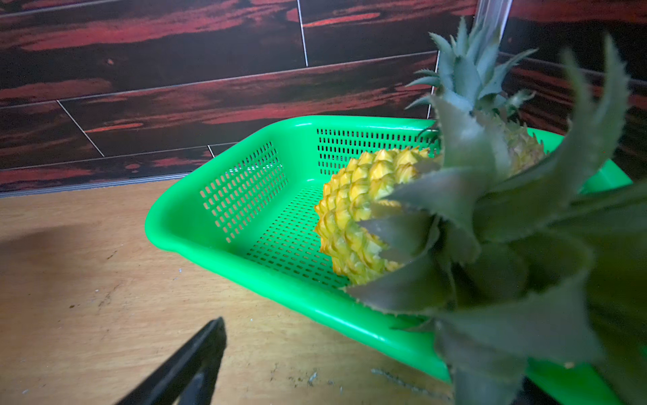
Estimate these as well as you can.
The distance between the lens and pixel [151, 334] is 21.6 centimetres.
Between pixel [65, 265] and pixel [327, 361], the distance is 36.6 centimetres.
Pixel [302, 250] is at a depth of 26.9 centimetres.
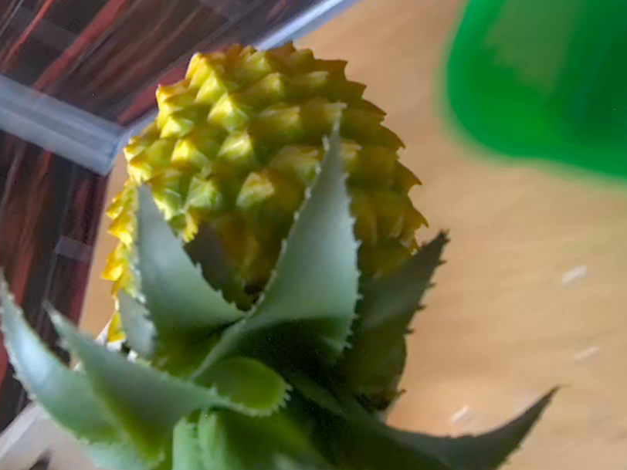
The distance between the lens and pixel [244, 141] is 12.2 centimetres.
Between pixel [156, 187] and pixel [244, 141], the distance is 2.5 centimetres.
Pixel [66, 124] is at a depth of 90.1 centimetres.
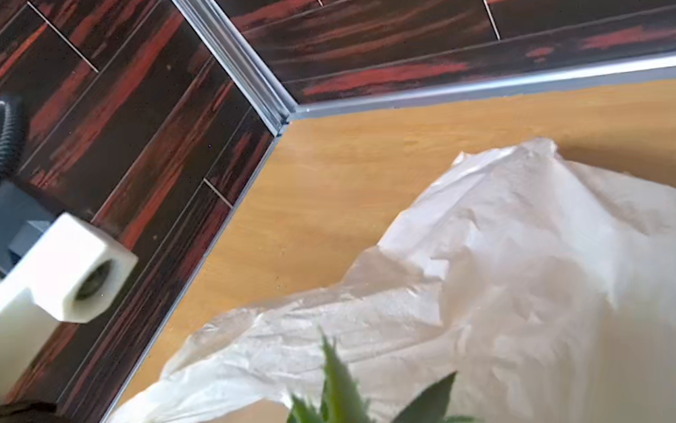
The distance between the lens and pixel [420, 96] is 71.1 centimetres.
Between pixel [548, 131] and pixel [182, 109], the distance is 58.0 centimetres.
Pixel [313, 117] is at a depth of 83.3 centimetres.
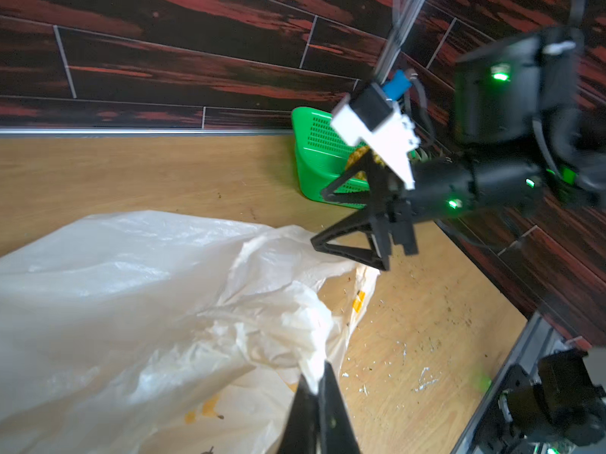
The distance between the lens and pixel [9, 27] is 37.1 centimetres.
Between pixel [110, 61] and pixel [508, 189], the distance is 60.5 centimetres.
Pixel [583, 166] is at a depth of 17.0 centimetres.
